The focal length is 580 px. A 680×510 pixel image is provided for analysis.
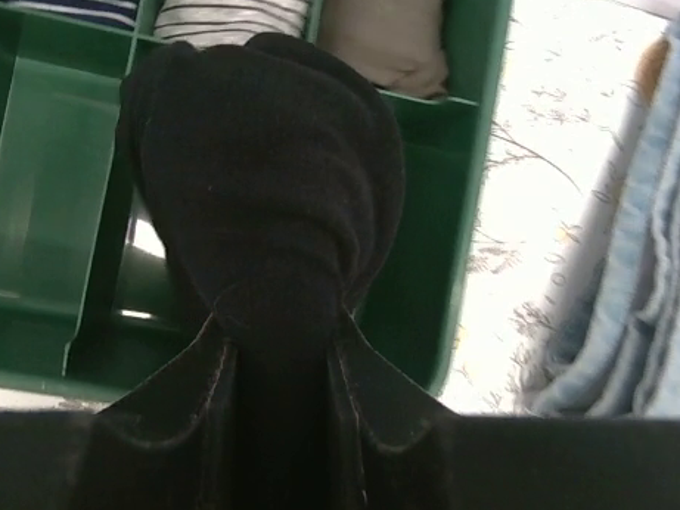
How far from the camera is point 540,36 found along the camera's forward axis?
296 millimetres

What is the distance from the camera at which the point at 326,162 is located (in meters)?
0.111

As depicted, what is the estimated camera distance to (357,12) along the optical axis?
0.217m

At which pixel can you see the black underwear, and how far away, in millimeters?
[263, 173], 104 millimeters

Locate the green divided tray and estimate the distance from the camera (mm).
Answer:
[490, 99], 200 mm

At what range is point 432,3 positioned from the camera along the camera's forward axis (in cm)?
22.6

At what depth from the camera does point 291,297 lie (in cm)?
10.4

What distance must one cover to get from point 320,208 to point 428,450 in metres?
0.067

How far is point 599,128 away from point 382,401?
0.269 metres

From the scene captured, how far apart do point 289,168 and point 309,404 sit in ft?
0.138

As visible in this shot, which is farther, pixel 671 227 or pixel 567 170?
pixel 567 170

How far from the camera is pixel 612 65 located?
306 mm

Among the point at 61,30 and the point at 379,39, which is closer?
the point at 61,30

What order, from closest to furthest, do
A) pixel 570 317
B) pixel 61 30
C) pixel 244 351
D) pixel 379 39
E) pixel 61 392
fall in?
pixel 244 351, pixel 61 392, pixel 61 30, pixel 379 39, pixel 570 317

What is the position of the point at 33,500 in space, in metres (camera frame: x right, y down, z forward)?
(-0.019, 0.015, 0.035)

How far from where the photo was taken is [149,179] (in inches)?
4.18

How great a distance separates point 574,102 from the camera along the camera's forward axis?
30.2 cm

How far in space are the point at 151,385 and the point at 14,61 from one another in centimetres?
20.9

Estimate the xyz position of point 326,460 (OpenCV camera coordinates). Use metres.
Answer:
(-0.002, 0.035, 0.098)
